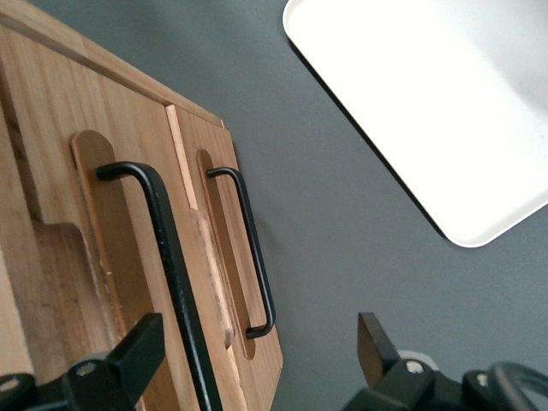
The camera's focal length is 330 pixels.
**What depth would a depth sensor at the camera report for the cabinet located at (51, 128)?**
16.3 cm

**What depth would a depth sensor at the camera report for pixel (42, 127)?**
15.8 cm

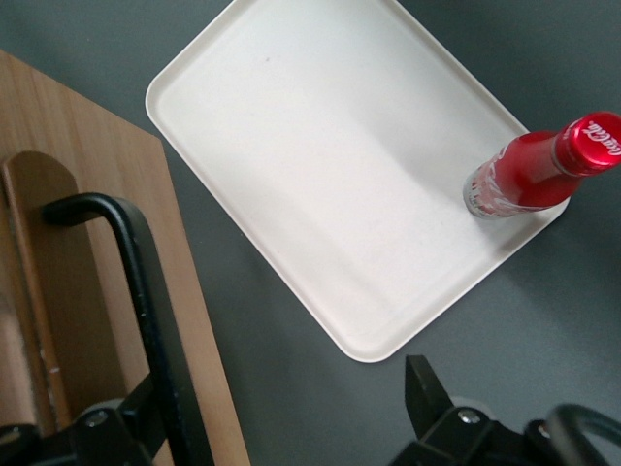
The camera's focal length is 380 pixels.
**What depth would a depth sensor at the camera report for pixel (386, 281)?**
37.1 cm

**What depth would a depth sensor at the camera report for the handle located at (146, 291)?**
11.8 cm

